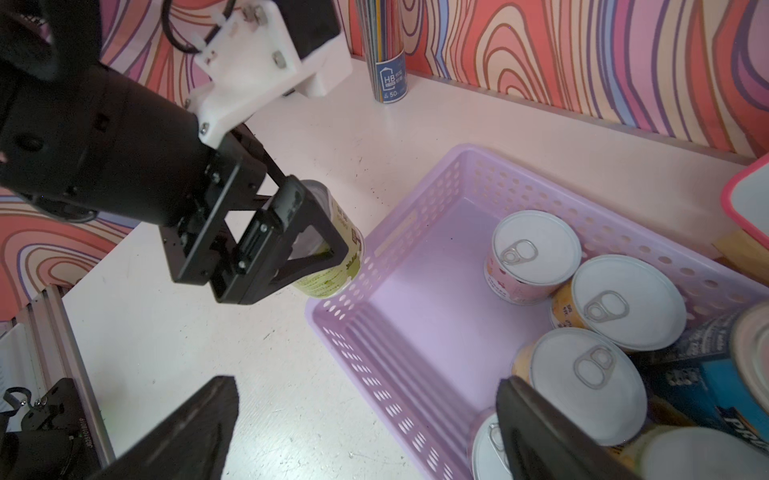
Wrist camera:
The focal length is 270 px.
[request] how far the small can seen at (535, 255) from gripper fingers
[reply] ~9.1 inches
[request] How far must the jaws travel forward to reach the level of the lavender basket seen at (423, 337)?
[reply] ~6.6 inches
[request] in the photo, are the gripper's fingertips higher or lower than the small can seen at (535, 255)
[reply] lower
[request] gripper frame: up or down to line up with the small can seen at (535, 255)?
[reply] down
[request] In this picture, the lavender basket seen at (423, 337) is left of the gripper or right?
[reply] right
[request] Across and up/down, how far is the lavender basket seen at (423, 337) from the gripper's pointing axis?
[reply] right by 2.3 inches / down by 5.7 inches
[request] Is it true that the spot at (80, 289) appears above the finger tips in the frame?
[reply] yes
